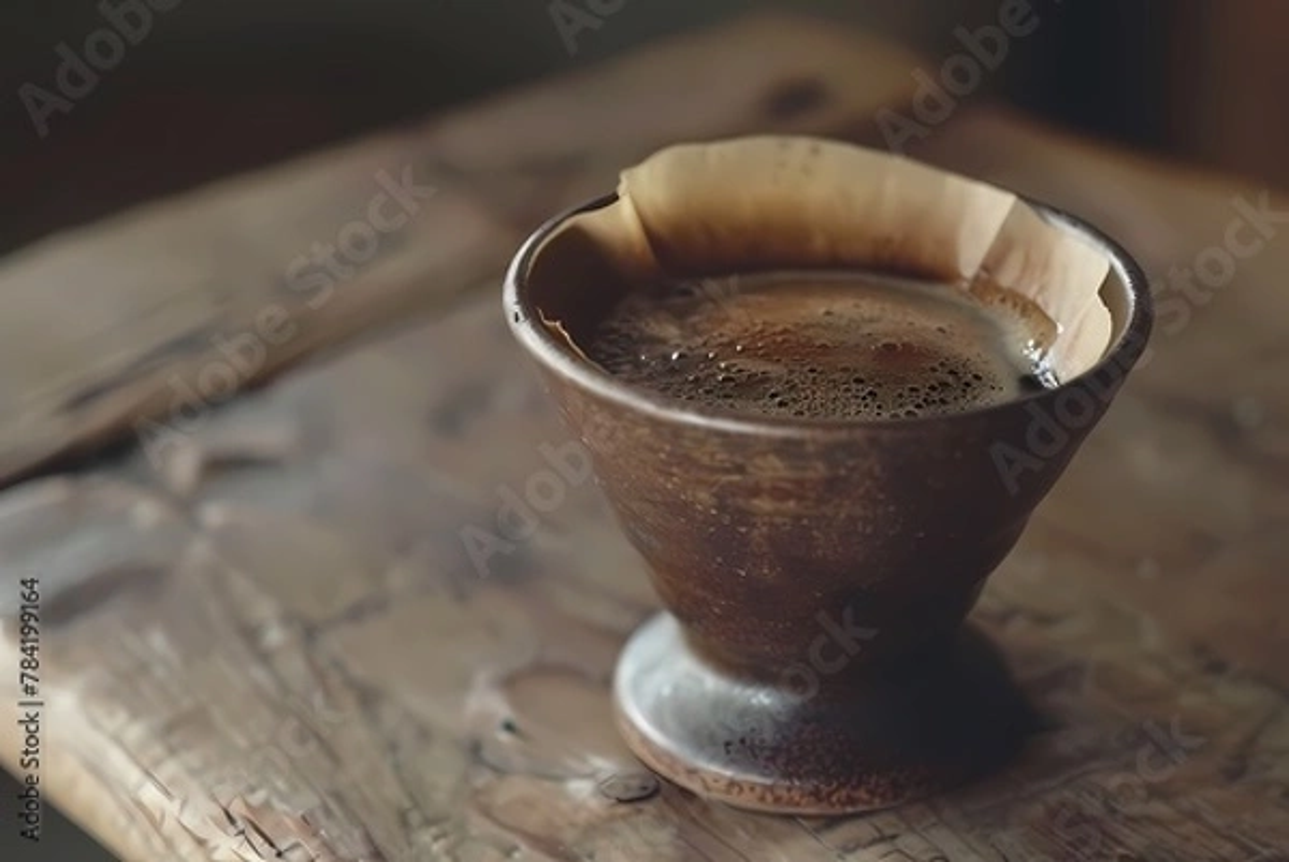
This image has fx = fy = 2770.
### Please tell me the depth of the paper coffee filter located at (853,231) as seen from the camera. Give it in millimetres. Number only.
531

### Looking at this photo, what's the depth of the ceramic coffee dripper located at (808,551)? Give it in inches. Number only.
18.2

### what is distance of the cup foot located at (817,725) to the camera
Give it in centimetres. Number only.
50.0

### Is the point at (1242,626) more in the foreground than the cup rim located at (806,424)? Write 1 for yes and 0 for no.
0

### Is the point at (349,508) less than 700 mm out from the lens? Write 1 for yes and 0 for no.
1

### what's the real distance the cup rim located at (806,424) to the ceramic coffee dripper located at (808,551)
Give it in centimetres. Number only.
2.9

